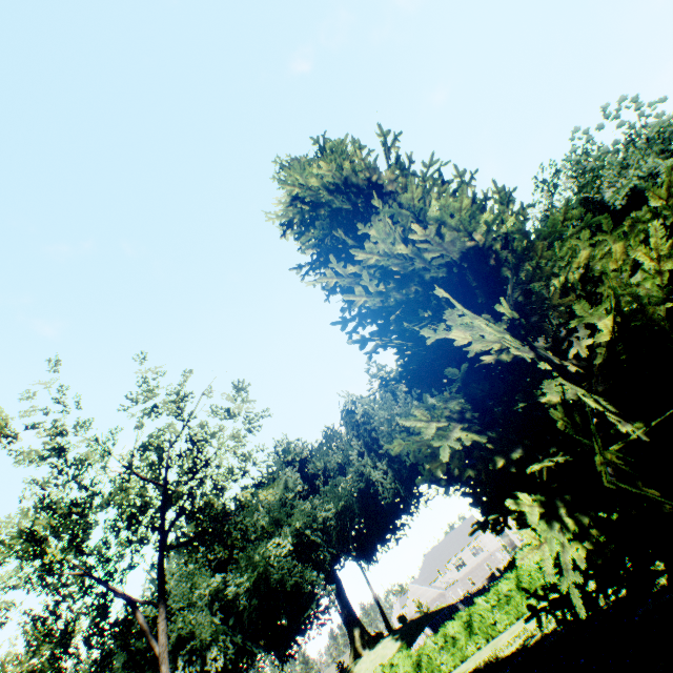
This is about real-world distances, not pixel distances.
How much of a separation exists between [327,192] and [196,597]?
4449 centimetres

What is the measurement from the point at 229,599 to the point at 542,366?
45015 millimetres

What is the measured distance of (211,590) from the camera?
35.8 m

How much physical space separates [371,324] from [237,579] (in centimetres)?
3861

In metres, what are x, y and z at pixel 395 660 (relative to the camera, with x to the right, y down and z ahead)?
(4.96, 27.08, 28.09)

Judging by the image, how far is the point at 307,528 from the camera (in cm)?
4116

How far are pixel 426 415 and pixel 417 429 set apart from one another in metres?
0.55

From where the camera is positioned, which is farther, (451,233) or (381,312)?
(381,312)

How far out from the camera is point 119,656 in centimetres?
3022

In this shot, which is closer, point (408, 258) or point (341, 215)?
point (408, 258)

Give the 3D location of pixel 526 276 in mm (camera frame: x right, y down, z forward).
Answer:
(3572, -1138, 6332)

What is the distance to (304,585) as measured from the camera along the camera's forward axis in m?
36.4

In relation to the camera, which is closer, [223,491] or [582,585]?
[582,585]

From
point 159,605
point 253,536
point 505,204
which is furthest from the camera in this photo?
point 253,536

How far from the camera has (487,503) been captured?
894 cm

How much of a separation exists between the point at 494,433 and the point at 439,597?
78185 mm

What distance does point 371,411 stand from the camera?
39375 mm

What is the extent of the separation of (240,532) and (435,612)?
92.3 feet

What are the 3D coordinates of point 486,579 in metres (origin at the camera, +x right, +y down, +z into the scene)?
(27.71, 45.01, 62.22)

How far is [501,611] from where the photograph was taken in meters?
20.5

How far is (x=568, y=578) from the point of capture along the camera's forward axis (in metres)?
4.92

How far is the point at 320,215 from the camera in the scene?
1168cm

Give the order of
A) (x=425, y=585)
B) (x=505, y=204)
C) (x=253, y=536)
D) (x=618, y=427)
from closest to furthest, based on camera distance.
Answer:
(x=618, y=427) → (x=505, y=204) → (x=253, y=536) → (x=425, y=585)
